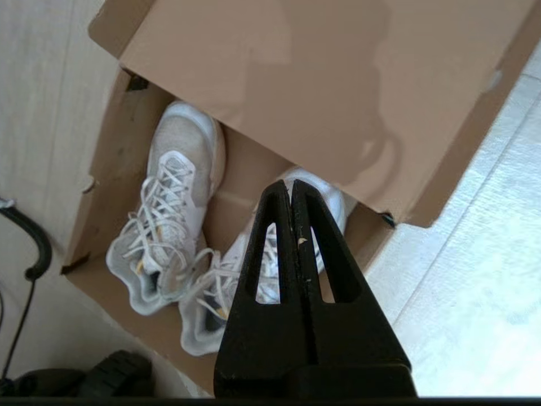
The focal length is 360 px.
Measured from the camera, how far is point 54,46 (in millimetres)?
570

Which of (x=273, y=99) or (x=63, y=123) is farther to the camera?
(x=63, y=123)

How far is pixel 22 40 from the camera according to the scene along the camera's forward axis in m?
0.587

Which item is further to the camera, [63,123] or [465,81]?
[63,123]

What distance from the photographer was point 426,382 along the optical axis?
1.659 ft

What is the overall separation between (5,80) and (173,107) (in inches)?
15.42

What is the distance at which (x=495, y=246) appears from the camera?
1.438ft

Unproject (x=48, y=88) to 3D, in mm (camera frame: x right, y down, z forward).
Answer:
(-373, -193, 594)

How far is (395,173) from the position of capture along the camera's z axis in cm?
32.3

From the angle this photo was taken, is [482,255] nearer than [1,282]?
Yes

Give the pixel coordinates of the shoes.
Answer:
(190,237)

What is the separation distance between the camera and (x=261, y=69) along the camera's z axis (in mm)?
351

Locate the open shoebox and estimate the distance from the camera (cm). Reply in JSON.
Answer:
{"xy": [292, 84], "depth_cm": 34.4}

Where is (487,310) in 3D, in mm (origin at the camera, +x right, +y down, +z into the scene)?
(272, 135, 459)

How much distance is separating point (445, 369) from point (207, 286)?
345 millimetres

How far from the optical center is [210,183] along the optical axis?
486 millimetres

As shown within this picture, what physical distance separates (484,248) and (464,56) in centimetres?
24.1

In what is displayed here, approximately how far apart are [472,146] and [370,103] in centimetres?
9.2

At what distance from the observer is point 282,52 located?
0.346m
